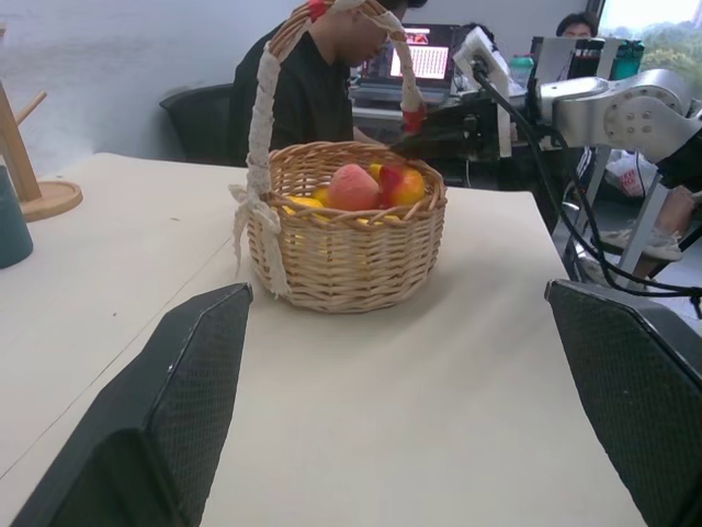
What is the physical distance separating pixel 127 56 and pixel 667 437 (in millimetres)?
1054

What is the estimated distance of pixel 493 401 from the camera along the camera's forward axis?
32.7 cm

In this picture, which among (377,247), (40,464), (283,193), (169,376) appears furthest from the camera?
(283,193)

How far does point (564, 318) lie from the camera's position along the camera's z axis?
0.094 metres

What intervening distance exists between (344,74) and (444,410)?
87.3cm

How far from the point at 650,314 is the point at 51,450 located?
13.34 inches

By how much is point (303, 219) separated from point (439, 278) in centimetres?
18.6

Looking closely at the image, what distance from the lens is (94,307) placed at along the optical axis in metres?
0.421

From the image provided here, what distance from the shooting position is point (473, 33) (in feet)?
1.249

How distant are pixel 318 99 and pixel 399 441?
82.0 cm

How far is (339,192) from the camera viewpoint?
44.1cm

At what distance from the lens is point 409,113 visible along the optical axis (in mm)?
417

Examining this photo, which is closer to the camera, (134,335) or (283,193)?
(134,335)

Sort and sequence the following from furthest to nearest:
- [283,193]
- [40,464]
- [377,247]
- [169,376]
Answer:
[283,193] > [377,247] > [40,464] > [169,376]

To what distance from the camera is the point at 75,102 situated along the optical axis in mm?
791

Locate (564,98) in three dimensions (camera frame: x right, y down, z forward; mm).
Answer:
(188, -146, 375)

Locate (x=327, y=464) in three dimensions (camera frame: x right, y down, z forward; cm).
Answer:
(-1.4, 12.7, 27.5)

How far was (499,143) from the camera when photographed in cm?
39.2

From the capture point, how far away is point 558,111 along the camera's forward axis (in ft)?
1.242

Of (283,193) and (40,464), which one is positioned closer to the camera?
(40,464)

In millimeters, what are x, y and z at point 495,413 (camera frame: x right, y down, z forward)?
(107, 108, 317)

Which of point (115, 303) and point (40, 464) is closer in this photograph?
point (40, 464)

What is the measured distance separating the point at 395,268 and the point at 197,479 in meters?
0.324
